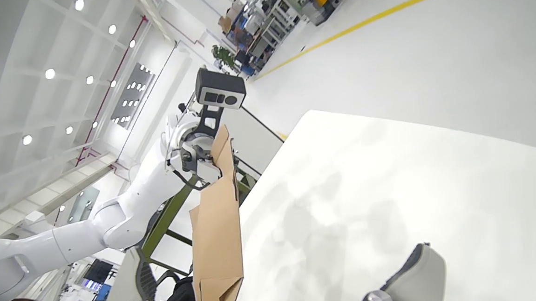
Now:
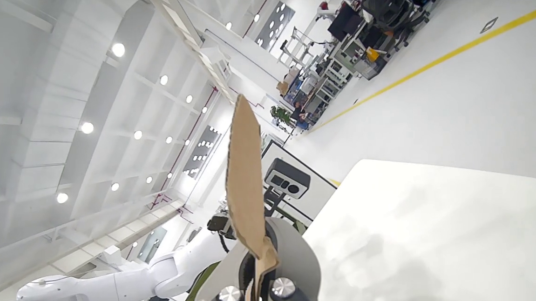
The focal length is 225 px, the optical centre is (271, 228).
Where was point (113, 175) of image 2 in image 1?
[23, 125]
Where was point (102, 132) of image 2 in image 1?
[3, 71]
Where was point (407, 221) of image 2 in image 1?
[347, 167]
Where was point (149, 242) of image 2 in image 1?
[80, 205]
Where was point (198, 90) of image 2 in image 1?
[123, 19]
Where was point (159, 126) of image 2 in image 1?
[75, 62]
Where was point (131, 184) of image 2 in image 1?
[47, 136]
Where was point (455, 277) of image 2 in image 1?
[381, 209]
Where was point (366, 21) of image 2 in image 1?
out of view
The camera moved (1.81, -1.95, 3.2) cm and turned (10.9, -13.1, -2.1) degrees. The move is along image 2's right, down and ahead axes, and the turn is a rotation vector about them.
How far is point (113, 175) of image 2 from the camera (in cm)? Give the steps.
Same point in image 1: (23, 125)
Lens distortion: too large to triangulate
Depth ≈ 493.8 cm
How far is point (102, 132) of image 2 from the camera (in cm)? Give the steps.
Same point in image 1: (3, 71)
Lens distortion: too large to triangulate
Depth ≈ 422.8 cm
